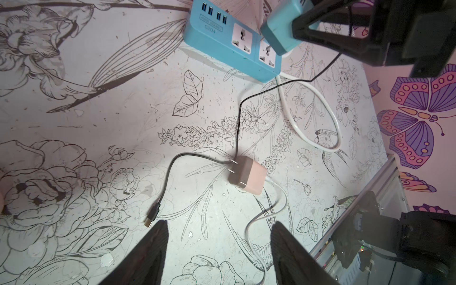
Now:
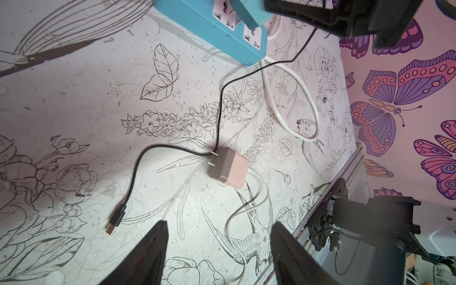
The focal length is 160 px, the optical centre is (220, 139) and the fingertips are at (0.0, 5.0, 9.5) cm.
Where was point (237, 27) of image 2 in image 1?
[253, 51]
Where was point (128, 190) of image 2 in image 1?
[161, 191]
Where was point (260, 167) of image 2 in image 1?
[279, 176]
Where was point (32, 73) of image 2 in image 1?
[99, 99]
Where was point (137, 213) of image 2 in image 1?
[169, 212]
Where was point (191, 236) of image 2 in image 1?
[213, 237]
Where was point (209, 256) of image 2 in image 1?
[229, 258]
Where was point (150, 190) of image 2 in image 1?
[179, 192]
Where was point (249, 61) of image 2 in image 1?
[265, 78]
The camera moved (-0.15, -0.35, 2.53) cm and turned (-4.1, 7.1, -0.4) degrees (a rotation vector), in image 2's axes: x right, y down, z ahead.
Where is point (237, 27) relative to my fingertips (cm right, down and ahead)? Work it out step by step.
Same point in image 1: (253, 51)
Lens distortion: small
Without the rotation = (253, 51) rotated by (4.1, -7.1, 0.4) degrees = (234, 37)
Shift in y = 37 - 27 = 10 px
Pixels from centre = 37 - 139 = -102 px
Depth = (focal length * move down - pixels from centre * move ahead) / shift = (160 * (-0.35) - (-102) * 2.53) / 10 = (-56 - (-258.06)) / 10 = 202.06 / 10 = 20.2 cm
Right of the camera ~ 2.1 cm
Down from the camera ~ -13.3 cm
Offset = (right, down, depth) - fingertips = (2.1, -13.3, 20.2) - (0.0, 5.0, 9.5) = (2.1, -18.3, 10.7) cm
Between the fingers? no
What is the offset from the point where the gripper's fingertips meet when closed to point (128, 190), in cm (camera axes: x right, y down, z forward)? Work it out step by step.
Same point in image 1: (161, 191)
Lens distortion: small, but non-square pixels can throw off triangulation
Estimated depth ~ 16.1 cm
Right of the camera ~ -9.3 cm
Down from the camera ~ 4.8 cm
Offset = (right, down, depth) - fingertips = (-9.3, 4.8, 16.1) - (0.0, 5.0, 9.5) = (-9.3, -0.2, 6.6) cm
Between the fingers? no
